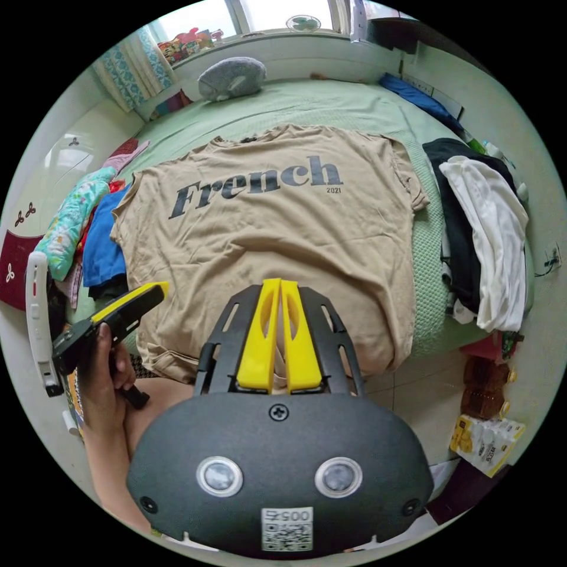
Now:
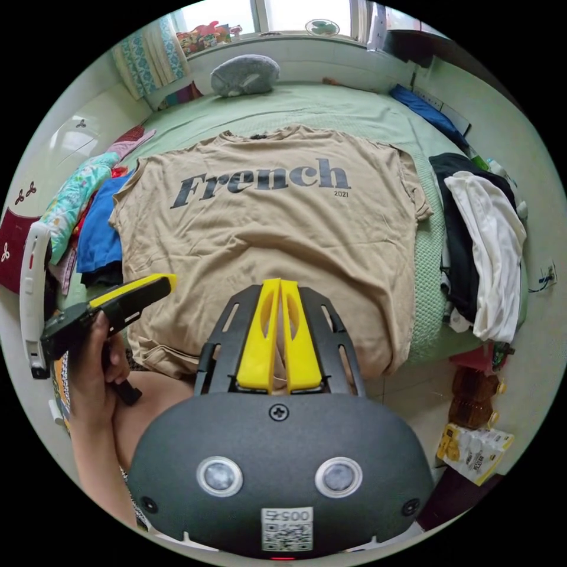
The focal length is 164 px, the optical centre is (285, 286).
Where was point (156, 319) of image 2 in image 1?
[163, 326]
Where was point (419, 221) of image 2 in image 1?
[416, 211]
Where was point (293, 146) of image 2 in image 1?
[283, 146]
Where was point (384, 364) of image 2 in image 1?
[387, 360]
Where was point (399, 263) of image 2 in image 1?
[396, 257]
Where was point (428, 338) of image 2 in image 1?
[431, 331]
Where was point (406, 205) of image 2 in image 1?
[401, 196]
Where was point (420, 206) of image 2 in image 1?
[415, 196]
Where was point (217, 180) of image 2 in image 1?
[211, 187]
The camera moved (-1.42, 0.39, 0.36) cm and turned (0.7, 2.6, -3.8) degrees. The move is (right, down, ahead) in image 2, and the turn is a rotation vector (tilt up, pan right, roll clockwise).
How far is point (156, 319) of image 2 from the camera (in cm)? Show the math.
In image 1: (163, 326)
Lens distortion: too large to triangulate
Depth by eye ≈ 23.0 cm
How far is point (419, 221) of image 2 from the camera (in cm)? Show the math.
In image 1: (416, 211)
Lens distortion: too large to triangulate
Depth by eye ≈ 21.9 cm
